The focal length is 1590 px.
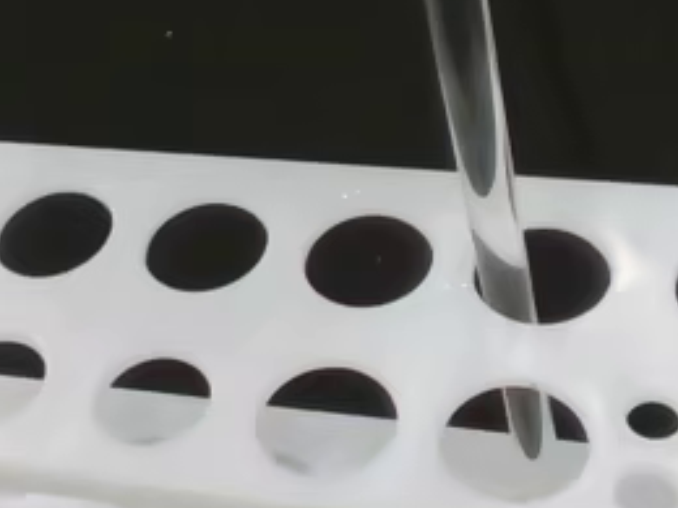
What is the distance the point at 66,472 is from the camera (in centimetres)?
24.7

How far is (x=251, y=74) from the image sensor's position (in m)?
0.43

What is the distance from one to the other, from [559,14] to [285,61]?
0.244ft

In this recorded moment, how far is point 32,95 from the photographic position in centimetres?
43.6

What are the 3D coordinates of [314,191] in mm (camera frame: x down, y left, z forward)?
(-11, 4, 282)

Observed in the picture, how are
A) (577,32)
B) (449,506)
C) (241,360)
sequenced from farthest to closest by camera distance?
(577,32) → (241,360) → (449,506)

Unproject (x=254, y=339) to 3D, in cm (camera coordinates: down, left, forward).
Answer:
(1.4, 1.4, 26.1)

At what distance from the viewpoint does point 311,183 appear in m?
0.28

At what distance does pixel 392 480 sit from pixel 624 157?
17.9cm

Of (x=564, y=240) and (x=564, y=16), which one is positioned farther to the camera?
(x=564, y=16)

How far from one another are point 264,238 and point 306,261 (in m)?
0.01

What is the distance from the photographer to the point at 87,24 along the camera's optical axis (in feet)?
1.48

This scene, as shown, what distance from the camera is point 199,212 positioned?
286 mm

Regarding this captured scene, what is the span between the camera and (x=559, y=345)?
0.832 feet

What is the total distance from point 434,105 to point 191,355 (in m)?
0.17

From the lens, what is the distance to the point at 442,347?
0.838ft

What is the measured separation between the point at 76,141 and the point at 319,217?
161 mm

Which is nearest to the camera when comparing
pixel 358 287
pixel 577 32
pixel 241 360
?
pixel 241 360

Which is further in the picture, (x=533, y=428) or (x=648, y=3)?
(x=648, y=3)

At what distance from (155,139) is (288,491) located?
0.20 m

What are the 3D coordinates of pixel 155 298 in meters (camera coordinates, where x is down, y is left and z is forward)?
(0.008, 0.031, 0.268)

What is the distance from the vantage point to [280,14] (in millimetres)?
446

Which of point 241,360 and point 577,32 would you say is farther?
point 577,32
